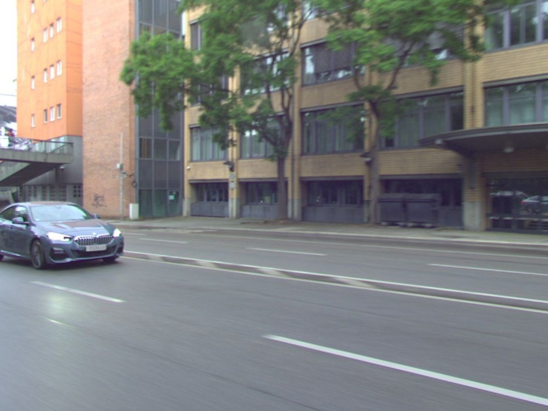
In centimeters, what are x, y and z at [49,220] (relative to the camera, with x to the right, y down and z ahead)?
(-551, 37, 1293)

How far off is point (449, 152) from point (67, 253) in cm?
1932

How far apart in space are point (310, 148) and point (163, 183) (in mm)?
13019

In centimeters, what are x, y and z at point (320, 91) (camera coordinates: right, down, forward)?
(287, -678, 3120)

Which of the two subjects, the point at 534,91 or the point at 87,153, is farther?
the point at 87,153

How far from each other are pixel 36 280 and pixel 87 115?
3337 centimetres

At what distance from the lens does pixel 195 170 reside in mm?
40166

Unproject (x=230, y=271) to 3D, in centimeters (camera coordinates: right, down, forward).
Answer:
(-85, 127, 1031)

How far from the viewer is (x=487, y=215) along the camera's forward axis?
2466 centimetres

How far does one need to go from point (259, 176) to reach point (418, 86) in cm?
1293

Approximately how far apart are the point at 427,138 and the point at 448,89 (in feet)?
9.26

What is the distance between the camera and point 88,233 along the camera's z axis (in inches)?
495

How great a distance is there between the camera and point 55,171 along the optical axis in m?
50.1

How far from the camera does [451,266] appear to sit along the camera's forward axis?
35.6 feet

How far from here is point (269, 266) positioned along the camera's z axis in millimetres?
10889

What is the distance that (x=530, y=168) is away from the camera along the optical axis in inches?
898

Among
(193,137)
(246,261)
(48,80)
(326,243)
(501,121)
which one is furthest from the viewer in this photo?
(48,80)

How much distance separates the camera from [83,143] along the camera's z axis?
1689 inches

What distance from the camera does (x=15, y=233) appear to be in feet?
39.6

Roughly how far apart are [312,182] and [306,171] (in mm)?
1022

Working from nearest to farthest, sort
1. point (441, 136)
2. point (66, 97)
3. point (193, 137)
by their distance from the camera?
point (441, 136) < point (193, 137) < point (66, 97)

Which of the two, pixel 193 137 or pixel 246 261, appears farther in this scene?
pixel 193 137

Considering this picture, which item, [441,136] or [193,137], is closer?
[441,136]
